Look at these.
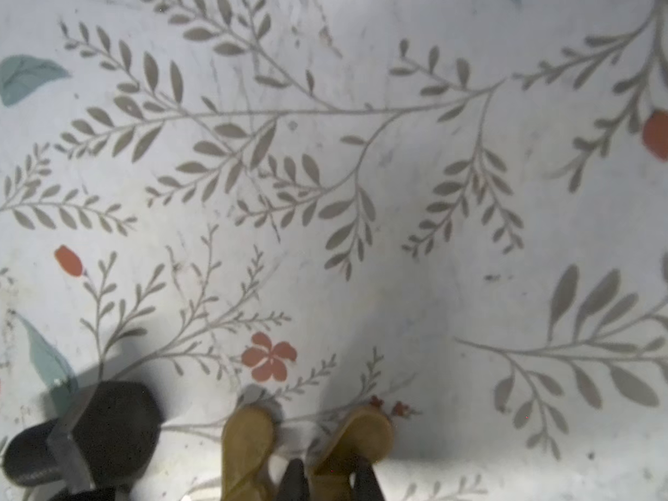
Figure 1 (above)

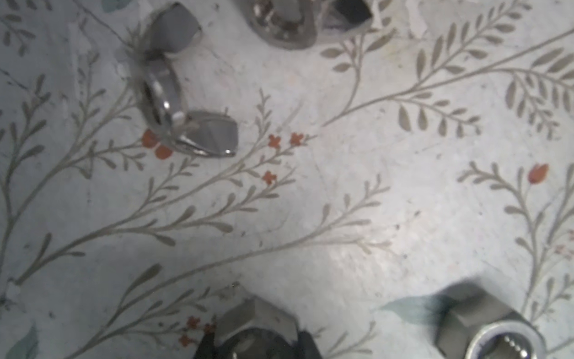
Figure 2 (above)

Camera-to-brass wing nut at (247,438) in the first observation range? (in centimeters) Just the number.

9.9

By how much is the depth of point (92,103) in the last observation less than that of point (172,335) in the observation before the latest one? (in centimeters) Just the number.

2.5

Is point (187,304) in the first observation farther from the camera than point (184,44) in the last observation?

yes

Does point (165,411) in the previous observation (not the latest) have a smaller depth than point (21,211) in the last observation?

no

